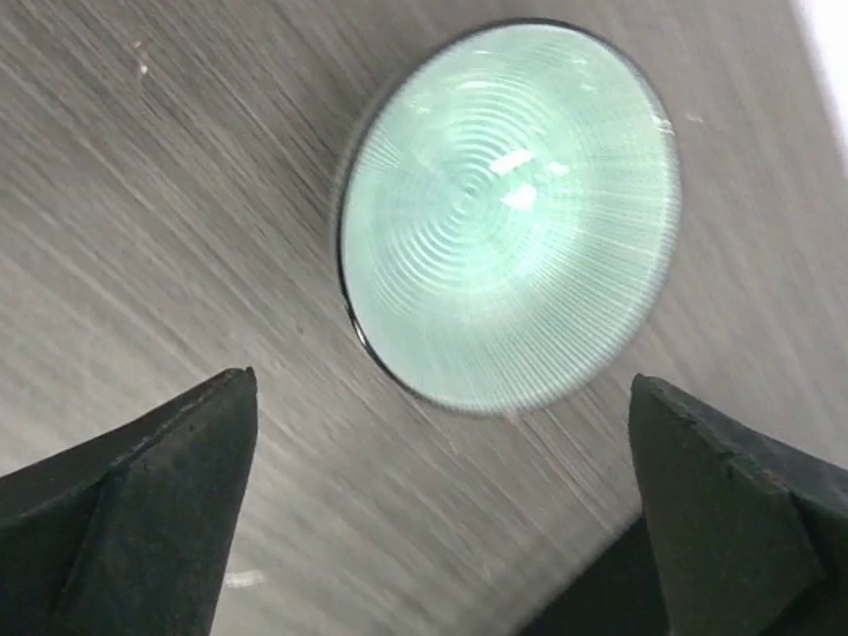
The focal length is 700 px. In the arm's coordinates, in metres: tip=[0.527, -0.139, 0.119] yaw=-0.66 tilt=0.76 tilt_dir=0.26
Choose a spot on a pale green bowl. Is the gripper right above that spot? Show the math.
Pale green bowl: pixel (511, 203)
Where the gripper would land: (361, 333)
Error right in the picture ≈ 0.067 m
Error up in the picture ≈ 0.026 m
Picture right, in the arm's axes = (cos(yaw), sin(yaw)) = (cos(-0.66), sin(-0.66)) = (0.790, -0.613)
Picture up, in the arm's axes = (-sin(yaw), cos(yaw)) = (0.613, 0.790)
Move = error right × picture right + error up × picture up = 0.067 × (0.790, -0.613) + 0.026 × (0.613, 0.790) = (0.069, -0.021) m
New position = tip + move = (0.527, -0.139) + (0.069, -0.021) = (0.596, -0.160) m
Distance to move = √(0.069² + (-0.021)²) = 0.072 m
Lined up (within 0.02 m)? 0.072 ≥ 0.02, so no
